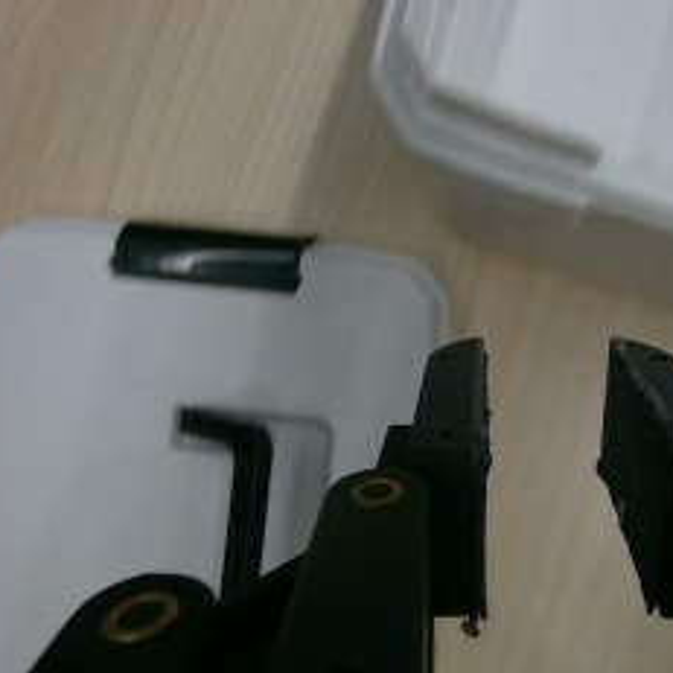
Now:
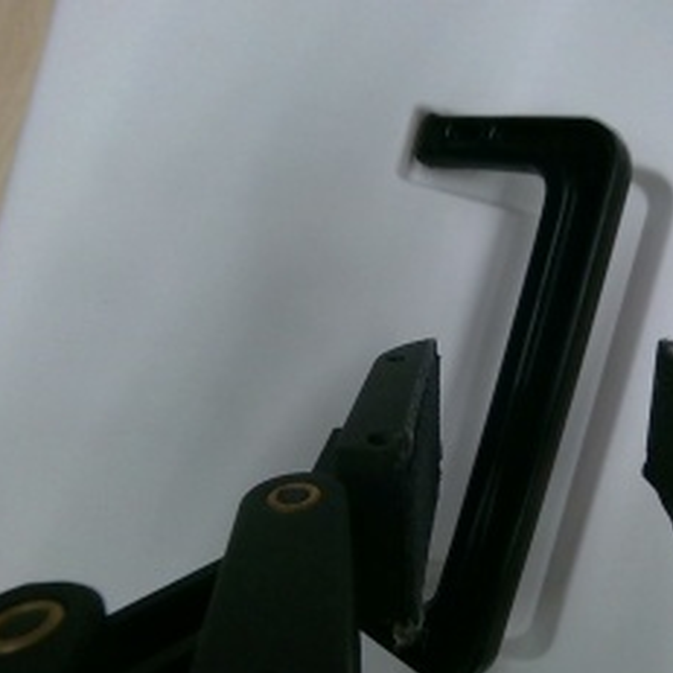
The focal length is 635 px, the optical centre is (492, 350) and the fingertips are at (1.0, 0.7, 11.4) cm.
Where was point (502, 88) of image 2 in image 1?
[218, 394]
